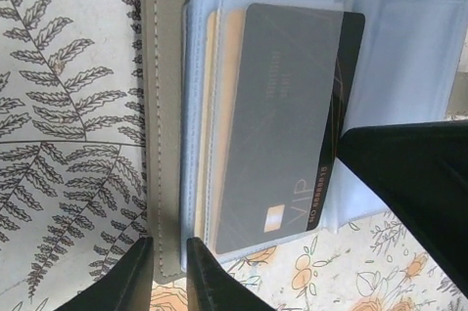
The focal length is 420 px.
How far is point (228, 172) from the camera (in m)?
0.148
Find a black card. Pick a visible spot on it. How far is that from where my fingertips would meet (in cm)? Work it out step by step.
Where the fingertips would meet: at (169, 244), depth ≈ 14.9 cm
Black card: at (302, 42), depth ≈ 14.0 cm
Forward = object depth − fingertip depth = 14.0 − 14.9 = -0.9 cm
Right of the fingertips ≈ 4.4 cm
Down from the fingertips ≈ -6.8 cm
Distance = √(forward² + right² + down²) = √((-0.9)² + 4.4² + (-6.8)²) = 8.1 cm
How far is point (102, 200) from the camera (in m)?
0.136
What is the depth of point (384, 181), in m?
0.156
